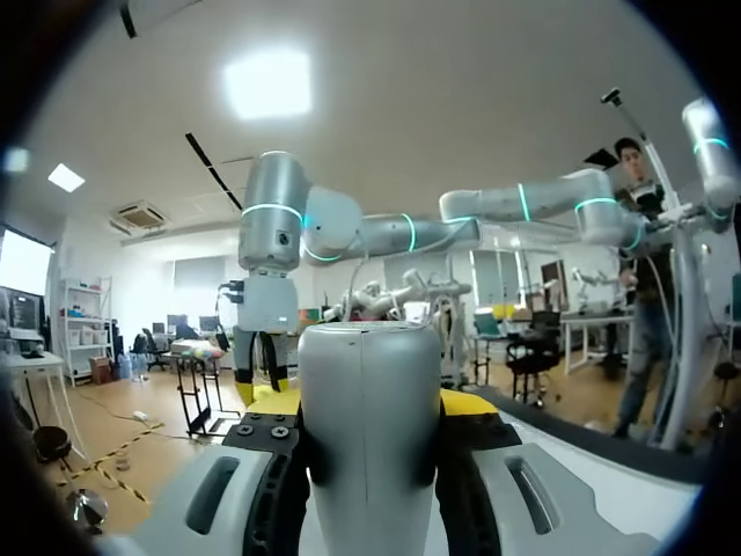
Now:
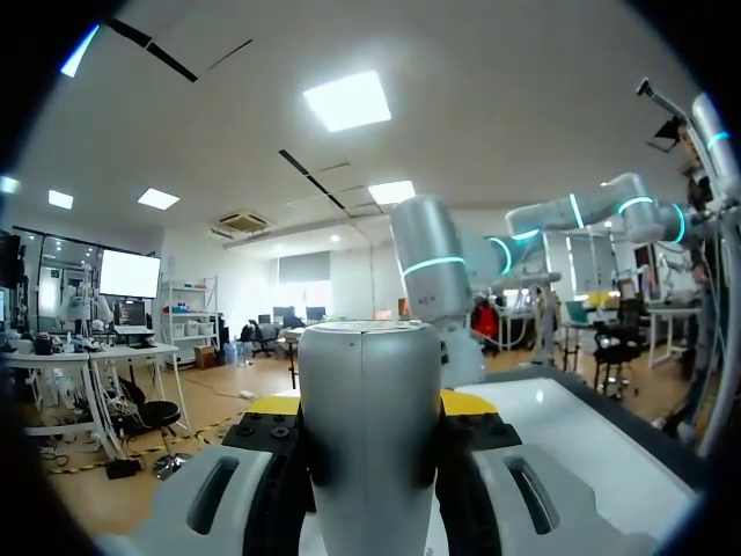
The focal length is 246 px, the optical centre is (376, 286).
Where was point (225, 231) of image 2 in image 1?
[123, 224]
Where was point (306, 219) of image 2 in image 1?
[203, 218]
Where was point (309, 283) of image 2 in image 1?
[204, 290]
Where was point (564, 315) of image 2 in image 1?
[470, 328]
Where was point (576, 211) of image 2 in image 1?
[523, 202]
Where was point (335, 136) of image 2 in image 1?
[246, 123]
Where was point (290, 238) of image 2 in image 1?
[186, 238]
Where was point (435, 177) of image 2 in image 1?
[342, 182]
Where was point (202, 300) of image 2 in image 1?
[96, 304]
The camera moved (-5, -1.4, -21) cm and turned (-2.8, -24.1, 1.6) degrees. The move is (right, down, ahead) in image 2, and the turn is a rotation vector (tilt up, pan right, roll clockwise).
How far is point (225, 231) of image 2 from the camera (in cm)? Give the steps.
Same point in image 1: (123, 224)
Lens distortion: too large to triangulate
Estimated depth ≈ 397.0 cm
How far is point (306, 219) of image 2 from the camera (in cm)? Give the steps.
Same point in image 1: (203, 218)
Lens distortion: too large to triangulate
Estimated depth ≈ 415.2 cm
